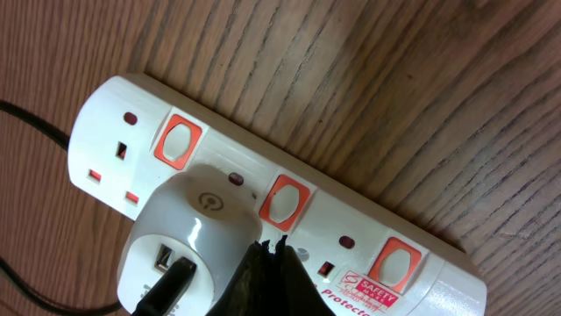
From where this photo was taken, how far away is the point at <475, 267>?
The depth at the point at <475, 267> is 12.6 centimetres.
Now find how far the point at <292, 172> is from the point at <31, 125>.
Straight-line distance, the point at <31, 125> to the point at <292, 172>: 16.8 centimetres.
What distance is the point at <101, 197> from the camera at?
Measured from the camera, the point at <101, 197> is 14.5 centimetres away.
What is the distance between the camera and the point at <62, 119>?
The photo places the point at <62, 119> at a depth of 16.6 centimetres.
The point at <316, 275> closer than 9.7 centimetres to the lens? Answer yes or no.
No
